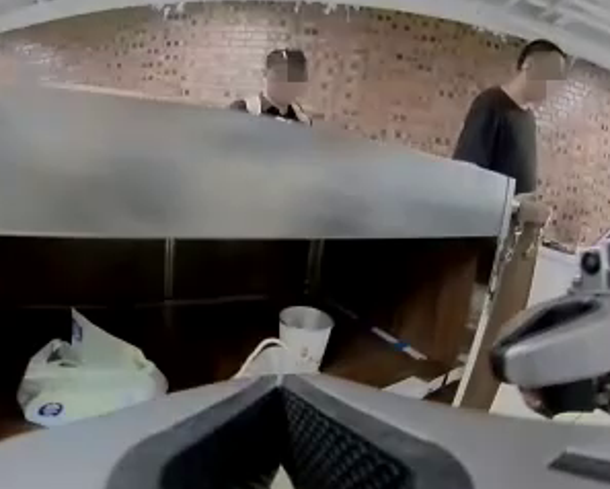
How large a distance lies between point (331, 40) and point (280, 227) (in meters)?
2.394

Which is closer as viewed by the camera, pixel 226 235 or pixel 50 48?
pixel 226 235

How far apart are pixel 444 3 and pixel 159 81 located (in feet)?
7.650

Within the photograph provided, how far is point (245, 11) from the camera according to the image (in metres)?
1.966

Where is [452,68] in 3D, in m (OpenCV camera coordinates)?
(1.177, -1.327, 2.108)

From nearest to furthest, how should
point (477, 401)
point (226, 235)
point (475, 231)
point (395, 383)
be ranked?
point (226, 235) → point (475, 231) → point (395, 383) → point (477, 401)

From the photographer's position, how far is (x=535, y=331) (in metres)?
0.171

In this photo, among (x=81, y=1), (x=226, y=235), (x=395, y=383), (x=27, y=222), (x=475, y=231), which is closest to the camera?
(x=27, y=222)

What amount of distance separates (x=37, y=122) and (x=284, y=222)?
15.6 centimetres

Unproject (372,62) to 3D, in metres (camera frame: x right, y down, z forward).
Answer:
(0.535, -1.343, 2.094)

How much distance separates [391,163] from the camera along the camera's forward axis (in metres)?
0.250

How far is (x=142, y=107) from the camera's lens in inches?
5.49

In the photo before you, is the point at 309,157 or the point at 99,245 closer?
the point at 309,157

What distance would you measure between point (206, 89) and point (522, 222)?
88.60 inches

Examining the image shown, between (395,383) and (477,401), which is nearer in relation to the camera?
(395,383)

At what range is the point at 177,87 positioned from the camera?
6.737 feet

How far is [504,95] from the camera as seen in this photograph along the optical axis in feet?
3.673

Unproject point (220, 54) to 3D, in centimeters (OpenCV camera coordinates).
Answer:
(-60.7, -143.7, 202.8)

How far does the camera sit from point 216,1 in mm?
1924

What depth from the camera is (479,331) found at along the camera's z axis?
439 mm

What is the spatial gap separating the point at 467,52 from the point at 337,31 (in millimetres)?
1038

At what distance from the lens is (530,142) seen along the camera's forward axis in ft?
3.721

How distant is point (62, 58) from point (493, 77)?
3629mm
